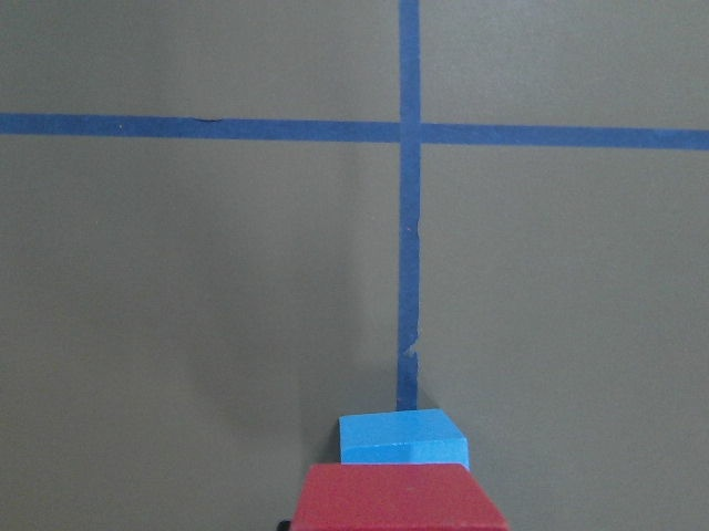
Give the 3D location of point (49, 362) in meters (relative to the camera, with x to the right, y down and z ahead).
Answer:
(-0.139, 0.043, 0.234)

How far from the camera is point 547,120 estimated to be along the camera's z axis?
250 mm

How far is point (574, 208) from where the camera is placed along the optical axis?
0.249 m

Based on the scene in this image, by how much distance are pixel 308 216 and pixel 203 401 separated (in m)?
0.099

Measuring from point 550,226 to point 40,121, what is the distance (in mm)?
245

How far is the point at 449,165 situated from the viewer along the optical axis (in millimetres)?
247

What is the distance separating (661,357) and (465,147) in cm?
14.0

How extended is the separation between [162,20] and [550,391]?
254mm

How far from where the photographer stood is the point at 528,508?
0.800 ft

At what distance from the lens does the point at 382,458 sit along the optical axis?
0.193m

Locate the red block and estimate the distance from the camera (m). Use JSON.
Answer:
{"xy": [399, 500], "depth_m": 0.138}

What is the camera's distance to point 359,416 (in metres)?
0.236

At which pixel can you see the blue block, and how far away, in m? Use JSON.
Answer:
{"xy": [401, 439], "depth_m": 0.201}

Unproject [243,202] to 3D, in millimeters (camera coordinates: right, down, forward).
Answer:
(-52, -30, 241)

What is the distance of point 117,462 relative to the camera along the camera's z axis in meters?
0.235

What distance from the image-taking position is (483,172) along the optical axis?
0.247 m
